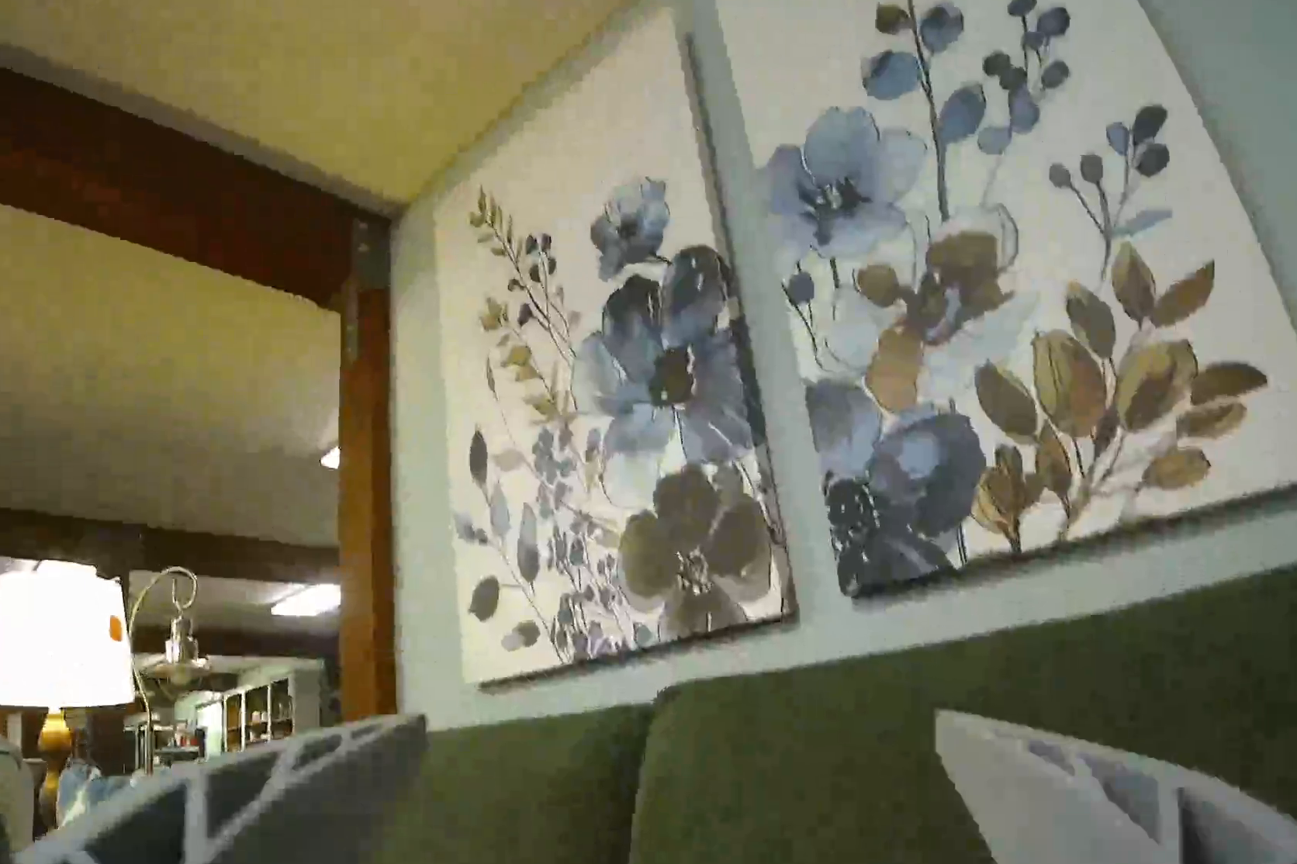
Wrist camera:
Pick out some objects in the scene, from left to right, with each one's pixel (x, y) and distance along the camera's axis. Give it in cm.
- blue pillow: [76, 777], 100.9 cm
- floral canvas painting: [613, 494], 136.8 cm

